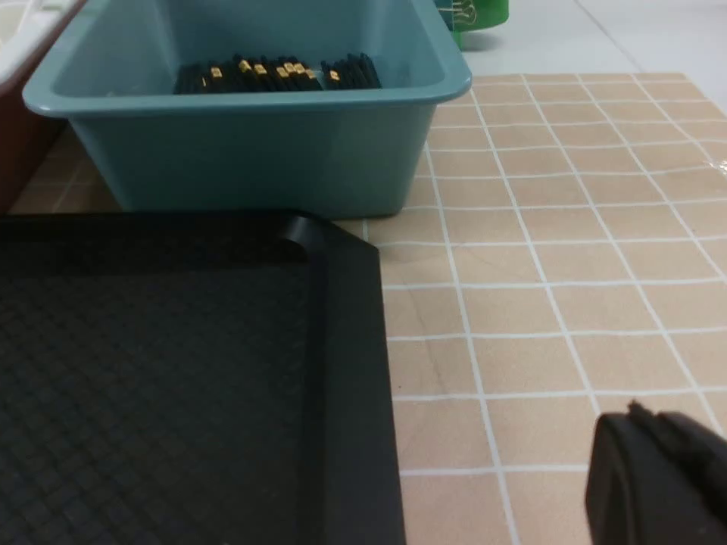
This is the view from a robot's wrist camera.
The distance between the camera and the surface at 1,484 comes out to 27cm.
Of the surface at 52,465 and the surface at 2,338, the one farther from the camera is the surface at 2,338.
The additional distance from the camera to the surface at 222,40, beyond the surface at 459,384, is 28cm.
The range from the camera to the surface at 178,342 is 33cm.
The distance separating the surface at 178,342 and the surface at 2,338 is roughly 8cm.
The range from the camera to the surface at 510,313 is 35cm.
